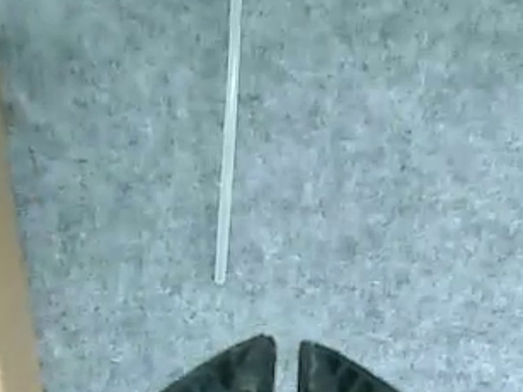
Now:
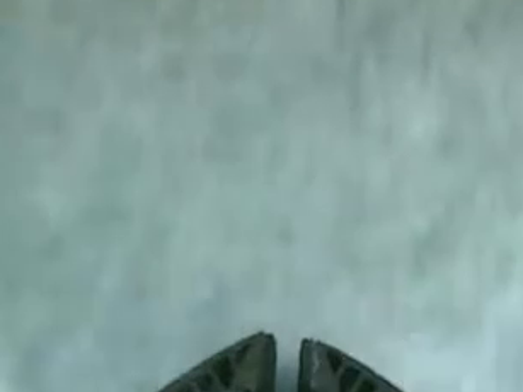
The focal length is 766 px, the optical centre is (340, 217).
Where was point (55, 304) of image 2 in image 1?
[170, 53]
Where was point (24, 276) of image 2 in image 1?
[152, 36]
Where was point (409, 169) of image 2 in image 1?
out of view
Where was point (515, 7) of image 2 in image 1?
out of view
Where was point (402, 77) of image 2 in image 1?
out of view
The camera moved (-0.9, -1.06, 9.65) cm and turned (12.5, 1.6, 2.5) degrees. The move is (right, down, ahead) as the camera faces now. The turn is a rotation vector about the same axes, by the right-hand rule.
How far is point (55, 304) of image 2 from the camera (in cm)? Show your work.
In image 1: (170, 53)
Lens distortion: small
Corrected for the turn = (170, 53) rotated by (-12.5, -1.6, -2.5) degrees = (148, 230)
Disparity in x = 148 - 55 = 93 px
Pixels from centre = 148 - 340 = -192 px
Depth = (focal length × move right - pixels from centre × move ahead) / disparity = (766 × (-0.9) - (-192) × 9.65) / 93 = (-689.4 - (-1852.8)) / 93 = 1163.4 / 93 = 12.5 cm
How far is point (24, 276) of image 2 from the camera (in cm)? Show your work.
In image 1: (152, 36)
Lens distortion: small
Corrected for the turn = (152, 36) rotated by (-12.5, -1.6, -2.5) degrees = (130, 214)
Disparity in x = 130 - 24 = 106 px
Pixels from centre = 130 - 340 = -210 px
Depth = (focal length × move right - pixels from centre × move ahead) / disparity = (766 × (-0.9) - (-210) × 9.65) / 106 = (-689.4 - (-2026.5)) / 106 = 1337.1 / 106 = 12.6 cm
